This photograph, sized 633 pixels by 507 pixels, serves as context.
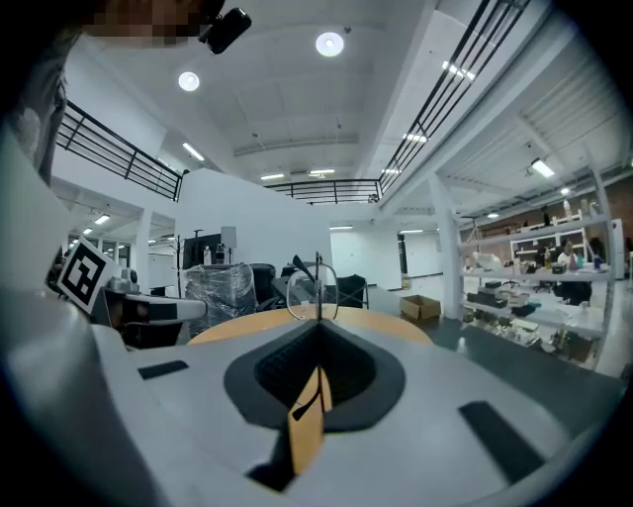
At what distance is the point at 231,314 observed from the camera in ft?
4.03

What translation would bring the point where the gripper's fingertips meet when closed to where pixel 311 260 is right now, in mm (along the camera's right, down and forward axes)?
(-139, 194, 2654)

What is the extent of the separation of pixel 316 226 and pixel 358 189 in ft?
9.37

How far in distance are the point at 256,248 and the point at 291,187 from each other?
277.9cm

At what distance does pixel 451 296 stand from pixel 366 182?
4.29m

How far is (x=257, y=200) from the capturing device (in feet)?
9.36

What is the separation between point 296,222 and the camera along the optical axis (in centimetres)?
283.4

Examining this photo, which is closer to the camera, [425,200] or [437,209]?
[437,209]

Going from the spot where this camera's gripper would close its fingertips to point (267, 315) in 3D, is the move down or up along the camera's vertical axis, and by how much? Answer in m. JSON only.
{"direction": "down", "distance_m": 0.377}

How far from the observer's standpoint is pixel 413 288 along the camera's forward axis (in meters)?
4.81

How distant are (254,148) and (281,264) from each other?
5.58 meters

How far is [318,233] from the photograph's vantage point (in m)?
2.83

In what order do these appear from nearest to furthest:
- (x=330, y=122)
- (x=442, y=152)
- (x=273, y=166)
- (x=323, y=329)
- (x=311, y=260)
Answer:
(x=323, y=329), (x=442, y=152), (x=311, y=260), (x=330, y=122), (x=273, y=166)

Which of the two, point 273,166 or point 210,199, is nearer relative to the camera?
point 210,199

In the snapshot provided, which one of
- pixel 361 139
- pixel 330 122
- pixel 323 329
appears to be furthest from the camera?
pixel 361 139

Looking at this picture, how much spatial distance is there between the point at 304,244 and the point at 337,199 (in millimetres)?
2721

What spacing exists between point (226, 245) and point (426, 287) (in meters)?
6.12

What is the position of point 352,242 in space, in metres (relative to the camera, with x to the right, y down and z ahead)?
(1.222, -0.202, 5.314)

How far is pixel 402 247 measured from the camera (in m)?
5.13

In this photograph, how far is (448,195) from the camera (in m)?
1.82

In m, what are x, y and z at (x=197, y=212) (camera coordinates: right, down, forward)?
(-2.818, -0.817, 2.847)

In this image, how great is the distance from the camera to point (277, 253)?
2.75 meters

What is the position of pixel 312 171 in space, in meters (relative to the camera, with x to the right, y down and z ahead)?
(-0.329, -3.641, 6.697)

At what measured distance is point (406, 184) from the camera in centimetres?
267.1

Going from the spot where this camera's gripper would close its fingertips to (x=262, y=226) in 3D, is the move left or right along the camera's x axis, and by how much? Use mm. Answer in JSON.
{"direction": "left", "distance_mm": 1096}

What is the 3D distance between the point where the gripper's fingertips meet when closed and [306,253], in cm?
267.6

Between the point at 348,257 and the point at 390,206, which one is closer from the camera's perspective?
the point at 390,206
